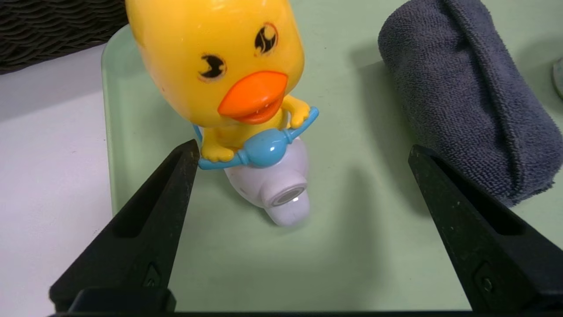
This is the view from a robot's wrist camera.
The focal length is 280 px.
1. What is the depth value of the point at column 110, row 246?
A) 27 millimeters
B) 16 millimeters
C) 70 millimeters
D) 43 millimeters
C
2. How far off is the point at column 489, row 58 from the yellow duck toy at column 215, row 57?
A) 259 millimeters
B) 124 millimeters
B
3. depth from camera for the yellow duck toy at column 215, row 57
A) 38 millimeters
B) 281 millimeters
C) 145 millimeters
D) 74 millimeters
D
